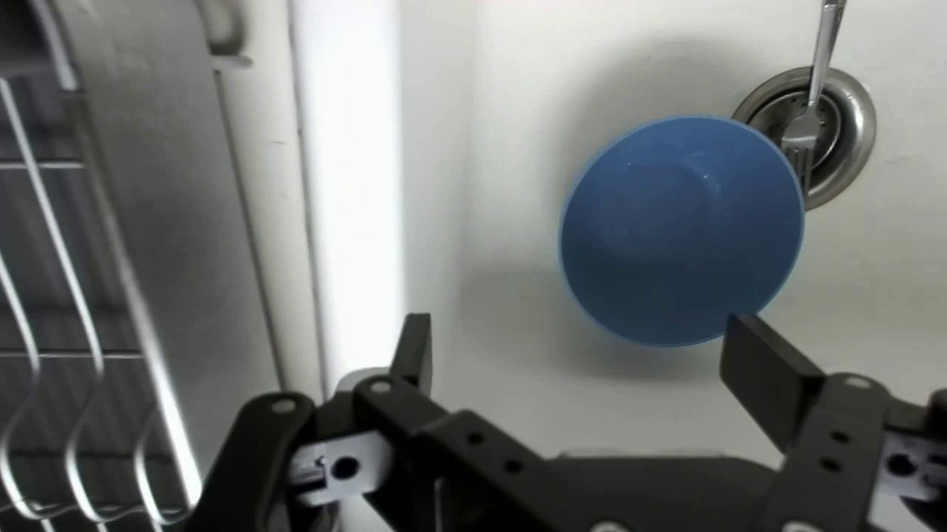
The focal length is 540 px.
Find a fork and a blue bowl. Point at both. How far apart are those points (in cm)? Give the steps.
Fork: pixel (802, 133), depth ~ 41.3 cm
Blue bowl: pixel (681, 230), depth ~ 44.0 cm
Difference in the image plane ~ 10.9 cm
Depth difference = 44.0 - 41.3 = 2.7 cm
Total distance = sqrt(difference in the image plane**2 + depth difference**2) = sqrt(10.9**2 + 2.7**2) = 11.2 cm
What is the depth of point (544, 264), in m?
0.455
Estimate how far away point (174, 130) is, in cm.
18.2
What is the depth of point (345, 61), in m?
0.233
